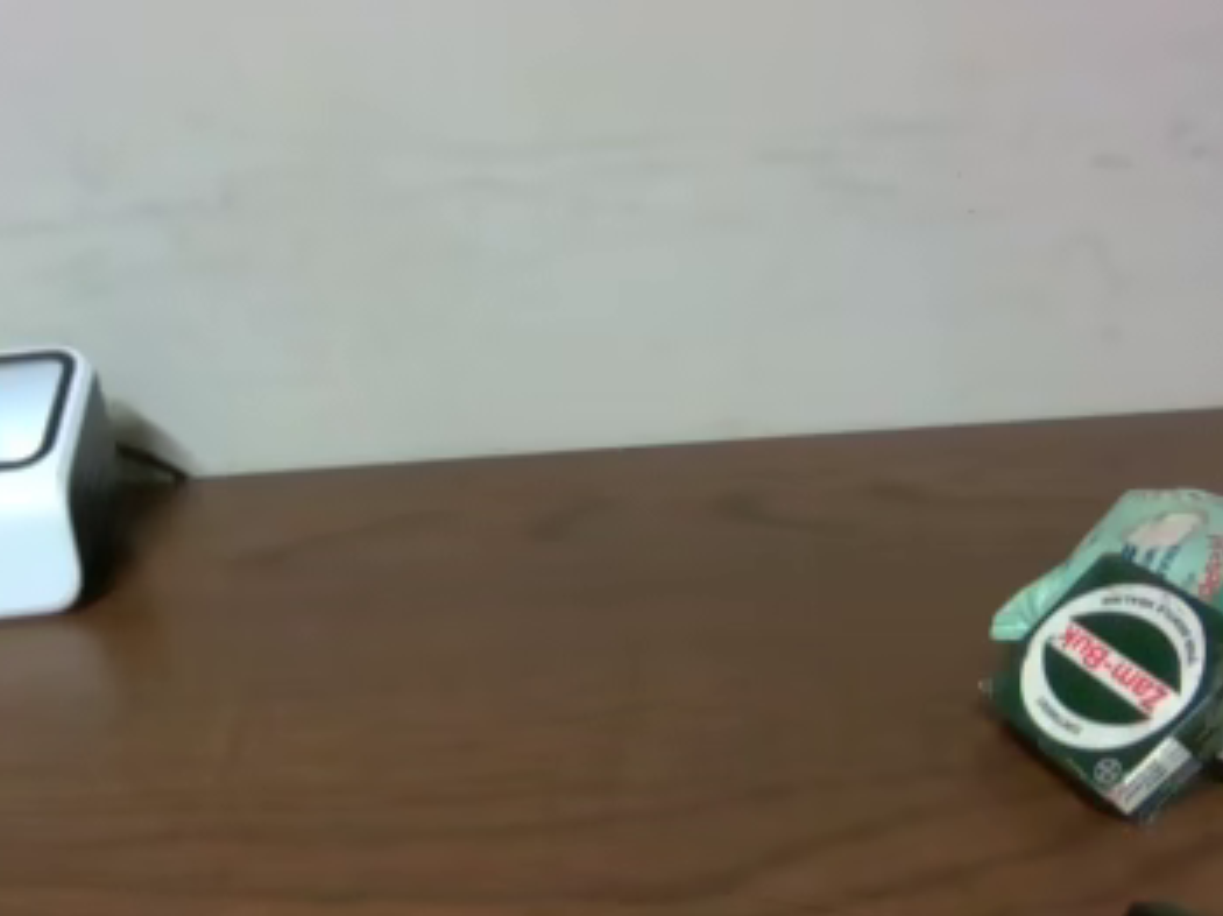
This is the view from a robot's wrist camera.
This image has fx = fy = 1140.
Determine the physical width of the dark green Zam-Buk box. -> 63 millimetres
Checking: how far is the dark green Zam-Buk box from my camera right now? -> 337 millimetres
